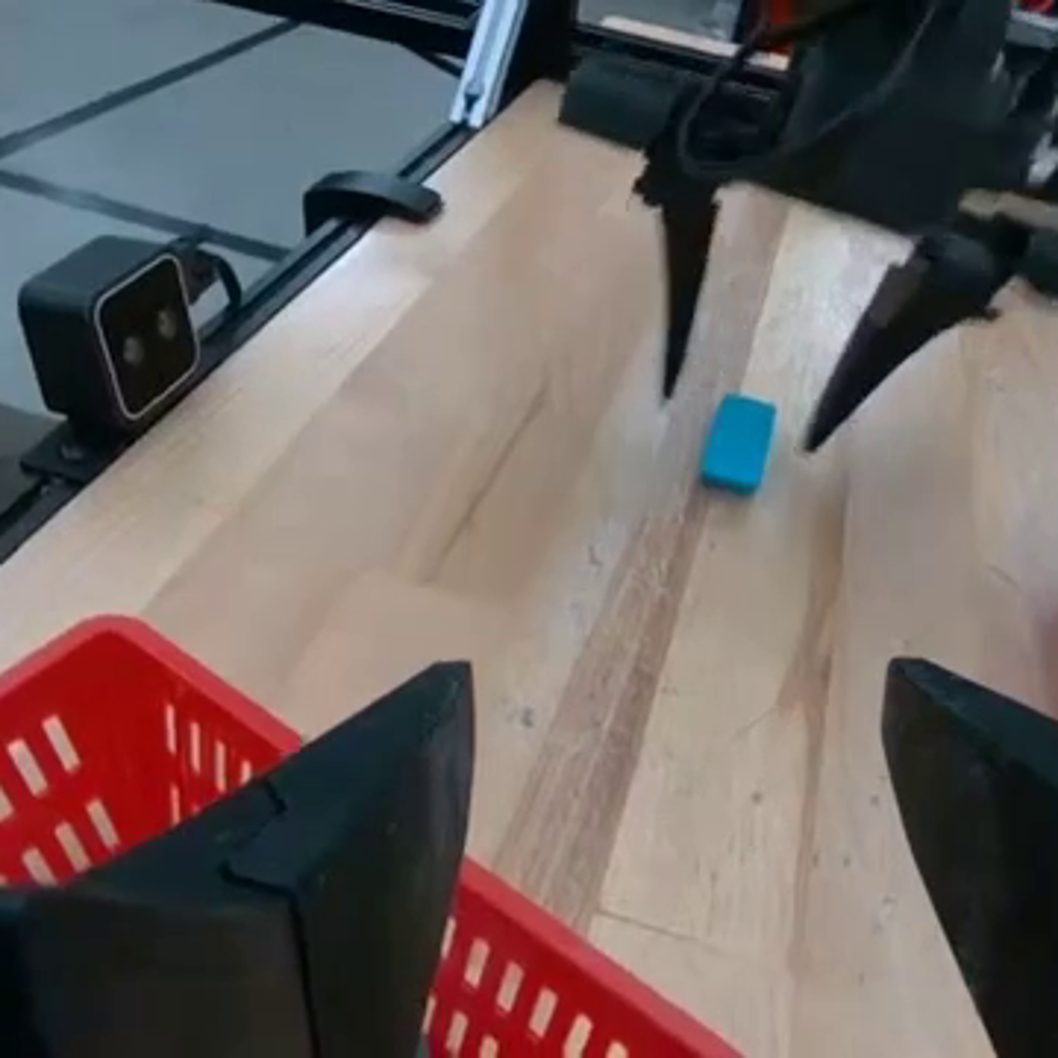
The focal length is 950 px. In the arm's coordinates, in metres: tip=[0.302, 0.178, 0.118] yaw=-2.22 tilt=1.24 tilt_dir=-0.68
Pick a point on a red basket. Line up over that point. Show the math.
Red basket: pixel (107, 736)
Spot straight below the gripper: (612, 962)
Gap right in the picture ~ -0.099 m
Gap up in the picture ~ 0.046 m
Picture right, in the arm's axes = (cos(yaw), sin(yaw)) = (cos(-2.22), sin(-2.22)) = (-0.605, -0.797)
Picture up, in the arm's axes = (-sin(yaw), cos(yaw)) = (0.797, -0.605)
Move = gap right * picture right + gap up * picture up = -0.099 * (-0.605, -0.797) + 0.046 * (0.797, -0.605) = (0.097, 0.051) m
Goal = tip + move = (0.302, 0.178) + (0.097, 0.051) = (0.399, 0.229) m
Length of the move = sqrt(0.097**2 + 0.051**2) = 0.110 m
Lined up before moving (within 0.02 m)? 0.110 >= 0.02, so no
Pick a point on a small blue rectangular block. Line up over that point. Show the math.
Small blue rectangular block: pixel (736, 454)
Spot straight below the gripper: (612, 962)
Gap right in the picture ~ 0.053 m
Gap up in the picture ~ 0.207 m
Picture right, in the arm's axes = (cos(yaw), sin(yaw)) = (cos(-2.22), sin(-2.22)) = (-0.605, -0.797)
Picture up, in the arm's axes = (-sin(yaw), cos(yaw)) = (0.797, -0.605)
Move = gap right * picture right + gap up * picture up = 0.053 * (-0.605, -0.797) + 0.207 * (0.797, -0.605) = (0.133, -0.167) m
Goal = tip + move = (0.302, 0.178) + (0.133, -0.167) = (0.435, 0.011) m
Length of the move = sqrt(0.133**2 + (-0.167)**2) = 0.213 m
Lined up before moving (within 0.02 m)? 0.213 >= 0.02, so no
